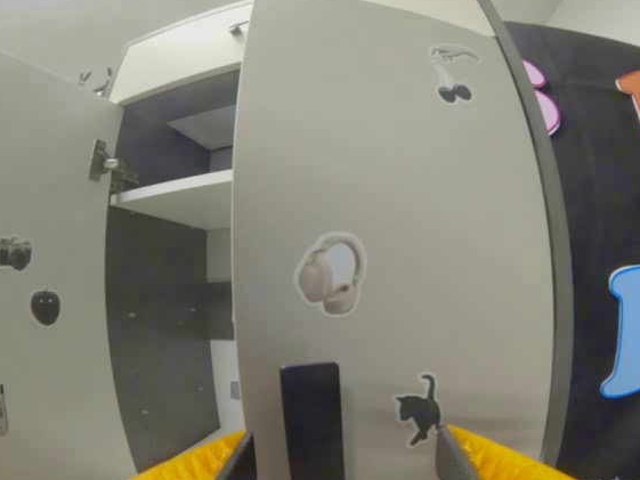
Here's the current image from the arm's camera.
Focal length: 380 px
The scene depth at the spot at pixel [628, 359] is 19 in.
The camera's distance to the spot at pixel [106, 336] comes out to 15 in.
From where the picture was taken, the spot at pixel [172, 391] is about 20 in away.
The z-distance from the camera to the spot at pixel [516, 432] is 9 in.
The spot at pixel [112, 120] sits 17 in from the camera.
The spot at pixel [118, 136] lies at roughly 18 in from the camera.
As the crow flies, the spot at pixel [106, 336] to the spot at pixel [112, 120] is 13 in.
